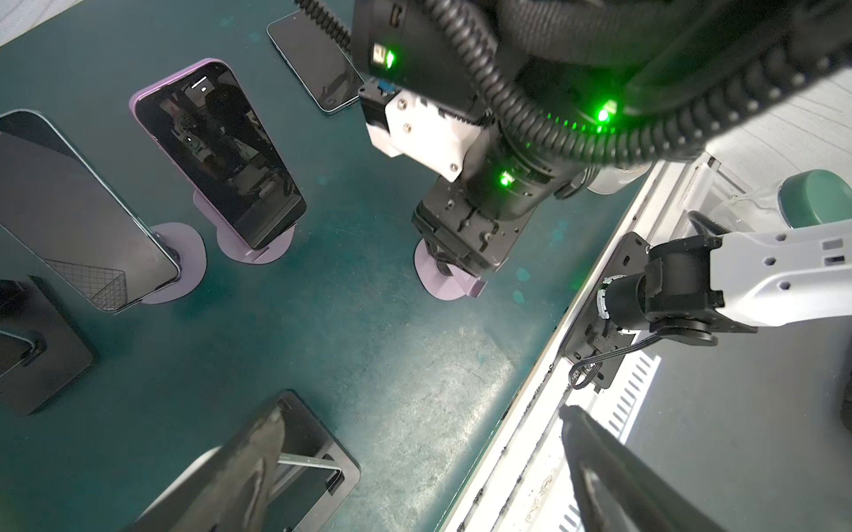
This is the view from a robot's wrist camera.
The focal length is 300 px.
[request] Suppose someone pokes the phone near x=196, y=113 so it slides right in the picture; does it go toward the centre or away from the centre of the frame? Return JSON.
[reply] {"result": "toward the centre"}
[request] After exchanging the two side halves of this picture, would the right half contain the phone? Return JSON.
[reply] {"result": "yes"}
